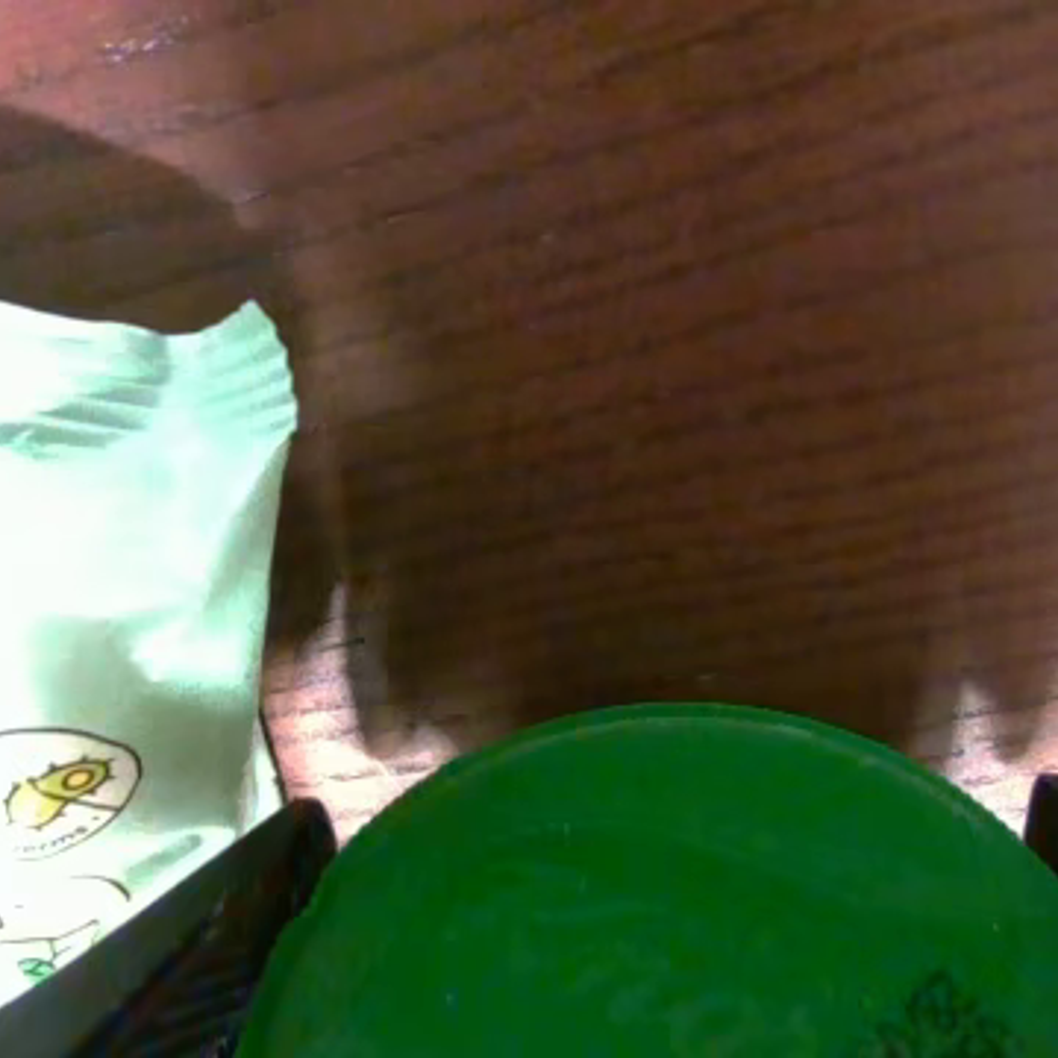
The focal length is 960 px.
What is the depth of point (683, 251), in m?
0.08
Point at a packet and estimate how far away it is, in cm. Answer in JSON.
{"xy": [7, 465], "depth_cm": 6.4}
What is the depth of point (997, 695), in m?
0.10
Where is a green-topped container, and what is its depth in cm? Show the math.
Location: (680, 880)
Edge pixels: (321, 881), (1056, 881)
Size in pixels = 1056 - 321 = 735 px
Physical size: about 5.6 cm
Distance from the camera = focal length * physical size / size in pixels = 960 * 5.6 / 735 = 7.3 cm
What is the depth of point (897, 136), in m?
0.07
